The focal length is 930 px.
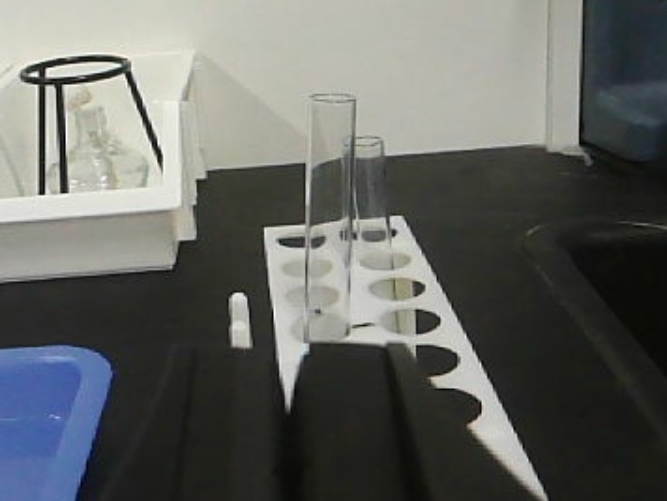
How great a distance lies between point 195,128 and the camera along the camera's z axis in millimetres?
788

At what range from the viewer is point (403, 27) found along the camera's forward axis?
810mm

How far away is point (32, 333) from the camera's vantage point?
571mm

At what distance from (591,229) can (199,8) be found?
1.224ft

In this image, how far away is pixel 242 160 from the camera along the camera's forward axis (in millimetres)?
845

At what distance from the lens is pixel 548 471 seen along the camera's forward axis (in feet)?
1.417

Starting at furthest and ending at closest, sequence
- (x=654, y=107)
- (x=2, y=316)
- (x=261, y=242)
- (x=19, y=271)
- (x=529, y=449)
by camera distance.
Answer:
(x=654, y=107)
(x=261, y=242)
(x=19, y=271)
(x=2, y=316)
(x=529, y=449)

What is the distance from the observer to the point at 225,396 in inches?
3.97

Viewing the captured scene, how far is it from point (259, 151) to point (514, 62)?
24.2 cm

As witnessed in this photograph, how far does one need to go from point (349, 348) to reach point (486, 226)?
0.588 meters

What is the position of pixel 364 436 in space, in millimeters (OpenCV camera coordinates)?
(3, 19, 96)

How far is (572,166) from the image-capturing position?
2.618 ft

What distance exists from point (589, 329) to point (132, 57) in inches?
18.01

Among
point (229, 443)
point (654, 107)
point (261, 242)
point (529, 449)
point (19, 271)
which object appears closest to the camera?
point (229, 443)

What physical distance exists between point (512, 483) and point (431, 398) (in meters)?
0.016

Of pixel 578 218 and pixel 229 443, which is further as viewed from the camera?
pixel 578 218

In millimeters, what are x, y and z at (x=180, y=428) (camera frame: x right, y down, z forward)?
(-15, 18, 95)

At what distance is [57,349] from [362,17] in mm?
442

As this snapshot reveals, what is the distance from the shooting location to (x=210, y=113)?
2.708ft

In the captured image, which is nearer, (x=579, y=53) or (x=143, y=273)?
(x=143, y=273)

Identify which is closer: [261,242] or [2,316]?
[2,316]

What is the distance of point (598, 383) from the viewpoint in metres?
0.495

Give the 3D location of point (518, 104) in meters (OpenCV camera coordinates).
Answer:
(0.167, -0.133, 0.847)
